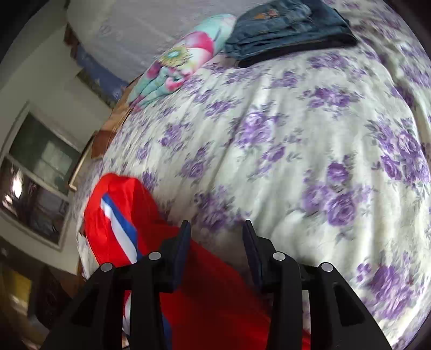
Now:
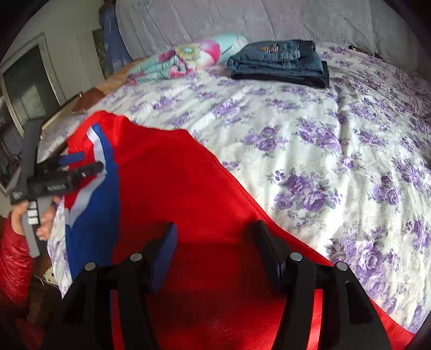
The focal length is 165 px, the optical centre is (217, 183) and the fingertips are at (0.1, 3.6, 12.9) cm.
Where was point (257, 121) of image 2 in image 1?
[312, 149]
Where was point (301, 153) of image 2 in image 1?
[390, 212]
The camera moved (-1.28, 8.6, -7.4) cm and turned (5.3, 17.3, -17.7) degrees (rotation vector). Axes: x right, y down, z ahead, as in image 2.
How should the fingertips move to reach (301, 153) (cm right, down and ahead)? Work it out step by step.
Match in image 1: (390, 212)
Lens distortion: too large to triangulate
Depth by eye ≈ 15.4 cm
Right of the camera ≈ 8.7 cm
Down from the camera ≈ -3.1 cm
Offset = (right, down, depth) − fingertips = (8.7, -3.1, 15.4) − (0.1, 3.6, 12.9) = (8.6, -6.7, 2.5) cm
Between the fingers? no
